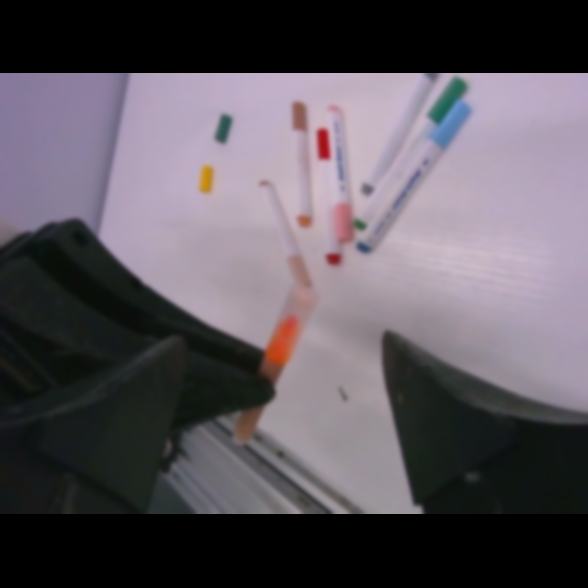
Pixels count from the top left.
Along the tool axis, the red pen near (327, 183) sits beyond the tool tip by 194 millimetres.
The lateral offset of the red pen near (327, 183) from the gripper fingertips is 34 millimetres to the right.
